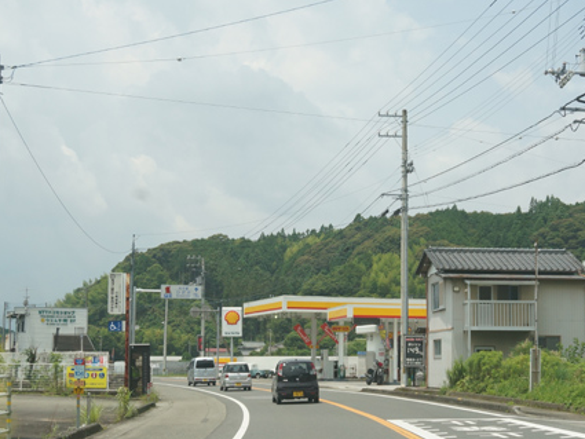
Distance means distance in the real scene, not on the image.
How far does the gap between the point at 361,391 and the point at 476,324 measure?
6.94 meters

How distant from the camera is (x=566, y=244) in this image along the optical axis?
73.2 m

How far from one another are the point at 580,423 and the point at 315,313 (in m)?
46.1

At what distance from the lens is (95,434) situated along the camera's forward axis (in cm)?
1894

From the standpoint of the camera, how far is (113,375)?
40.0 meters

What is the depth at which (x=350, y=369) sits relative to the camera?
72108mm

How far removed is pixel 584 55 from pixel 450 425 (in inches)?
498

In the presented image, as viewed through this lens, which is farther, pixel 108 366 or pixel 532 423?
pixel 108 366

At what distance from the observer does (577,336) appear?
1602 inches

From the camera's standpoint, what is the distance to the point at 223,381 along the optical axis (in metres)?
47.0

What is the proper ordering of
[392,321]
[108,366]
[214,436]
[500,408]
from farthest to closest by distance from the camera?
[392,321]
[108,366]
[500,408]
[214,436]

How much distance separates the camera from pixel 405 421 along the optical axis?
20.1 meters

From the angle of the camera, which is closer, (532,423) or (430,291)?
(532,423)

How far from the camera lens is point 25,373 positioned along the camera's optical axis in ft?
129

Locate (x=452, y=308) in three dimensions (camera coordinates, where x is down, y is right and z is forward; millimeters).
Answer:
(4230, 7523, 40047)

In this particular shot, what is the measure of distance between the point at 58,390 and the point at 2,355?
6.17 metres

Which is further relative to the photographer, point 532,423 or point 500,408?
point 500,408

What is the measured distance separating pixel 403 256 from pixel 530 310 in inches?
253

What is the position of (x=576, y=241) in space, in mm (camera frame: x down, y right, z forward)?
(1900, 24055, 72776)

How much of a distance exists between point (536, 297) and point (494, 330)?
11.2ft

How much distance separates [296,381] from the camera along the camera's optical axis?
2998 centimetres

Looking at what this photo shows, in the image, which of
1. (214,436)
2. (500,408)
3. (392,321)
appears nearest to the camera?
(214,436)

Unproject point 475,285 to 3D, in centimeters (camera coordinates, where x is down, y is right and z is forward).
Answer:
(318, 877, 4083)
